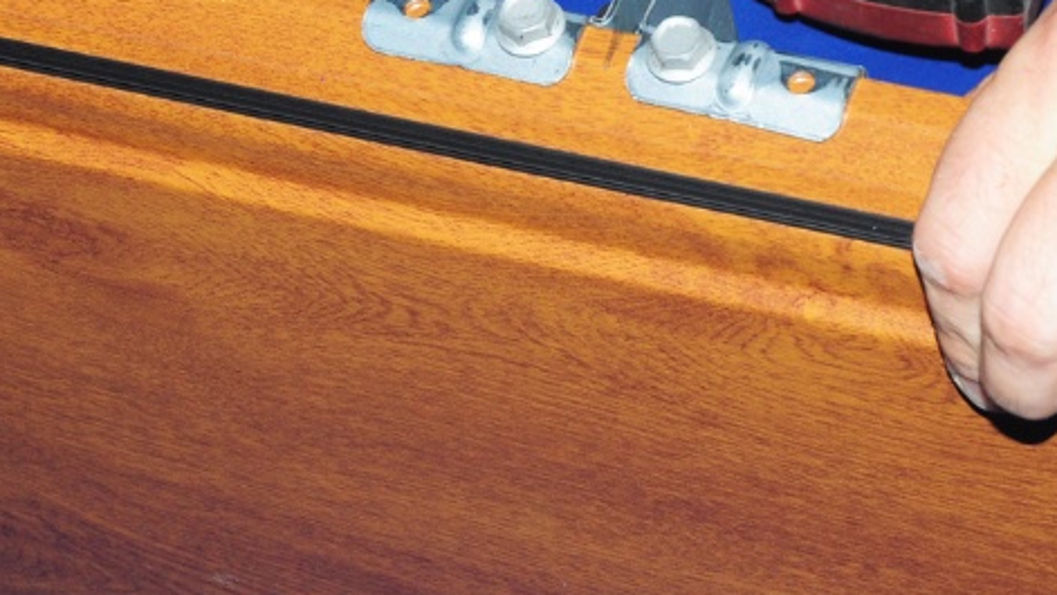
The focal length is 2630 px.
<question>Tell me the distance from the camera to the galvanized metal hardware near (636, 7).
a: 197 mm b: 421 mm c: 616 mm d: 288 mm</question>
<answer>c</answer>
